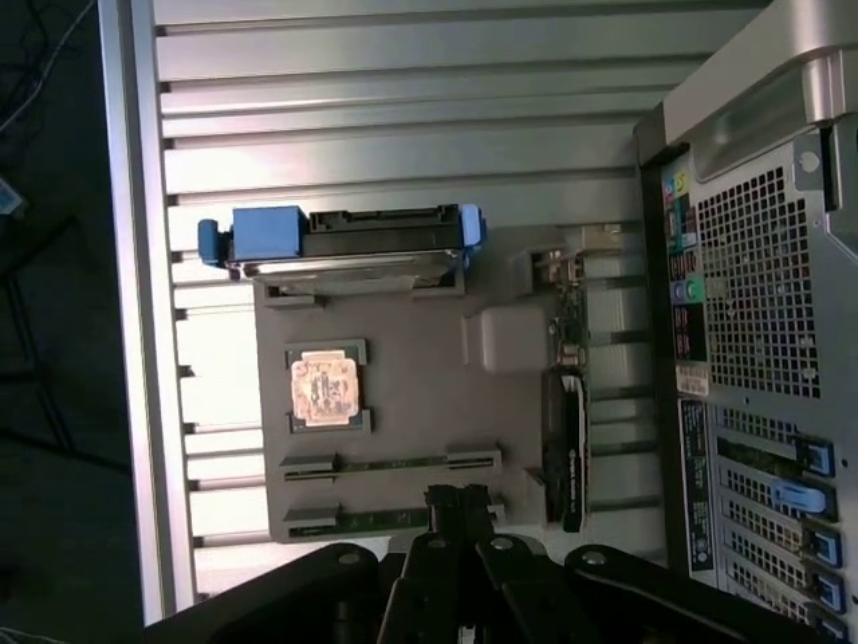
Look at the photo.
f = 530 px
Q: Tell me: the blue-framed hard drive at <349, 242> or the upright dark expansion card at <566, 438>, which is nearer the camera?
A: blue-framed hard drive
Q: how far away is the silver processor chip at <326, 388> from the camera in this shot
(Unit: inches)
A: 13.6
